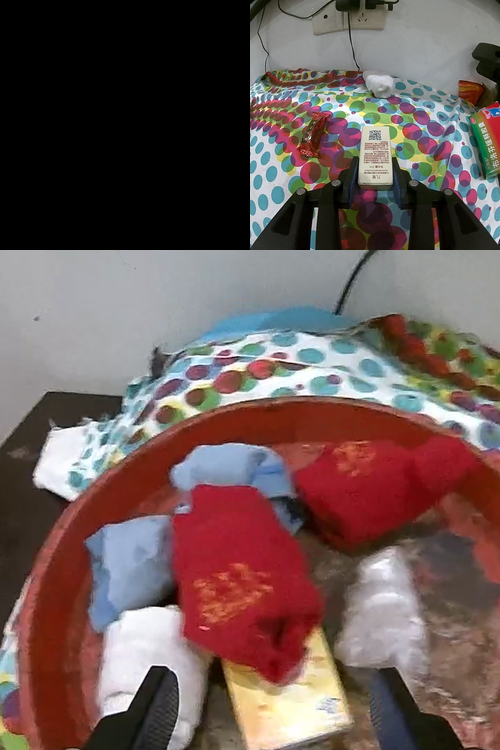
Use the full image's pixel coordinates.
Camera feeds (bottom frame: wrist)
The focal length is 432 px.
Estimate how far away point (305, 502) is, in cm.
25.9
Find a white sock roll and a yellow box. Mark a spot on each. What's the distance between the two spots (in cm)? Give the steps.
White sock roll: pixel (142, 643), depth ≈ 19.7 cm
Yellow box: pixel (287, 700), depth ≈ 19.7 cm
Offset across the image ≈ 7.4 cm
Depth offset = 19.7 - 19.7 = 0.0 cm
Total distance = √(offset across the image² + depth offset²) = √(7.4² + 0.0²) = 7.4 cm
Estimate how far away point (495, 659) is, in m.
0.230
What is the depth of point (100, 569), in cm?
25.3
